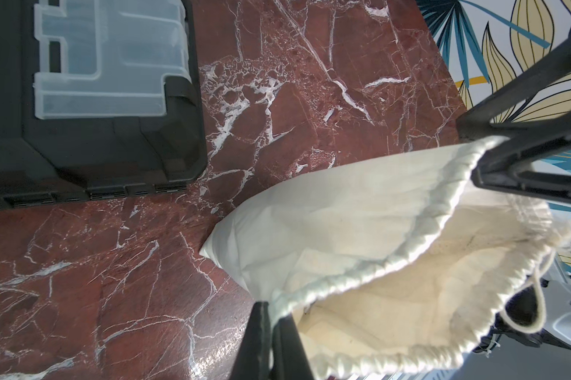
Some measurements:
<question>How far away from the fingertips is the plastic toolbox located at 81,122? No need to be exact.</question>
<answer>About 17 cm straight-line.</answer>
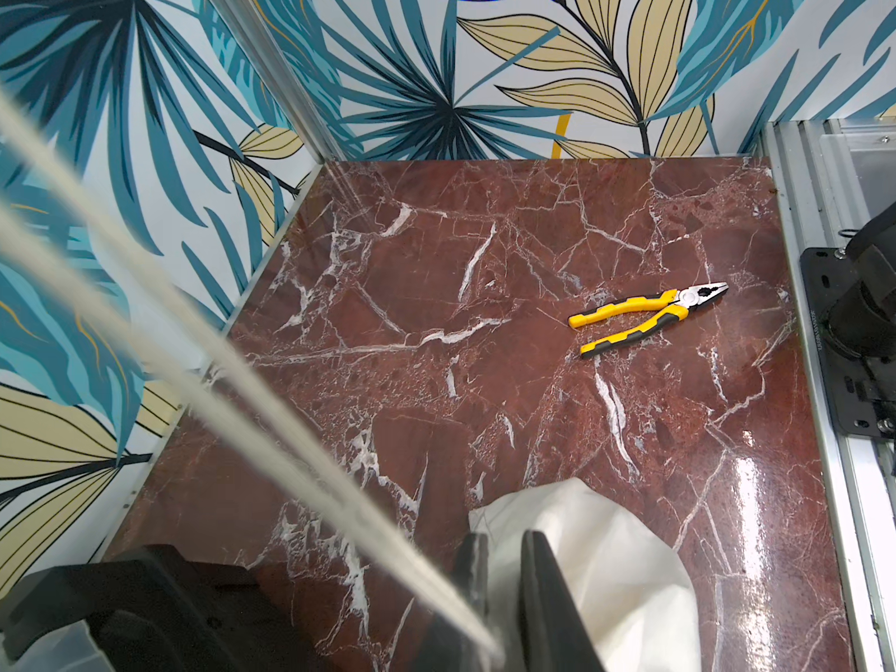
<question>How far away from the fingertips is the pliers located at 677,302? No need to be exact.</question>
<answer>About 38 cm straight-line.</answer>
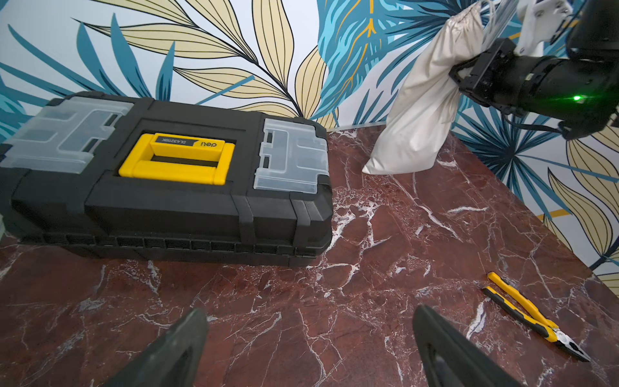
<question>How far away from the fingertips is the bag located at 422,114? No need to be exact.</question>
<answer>About 43 cm straight-line.</answer>
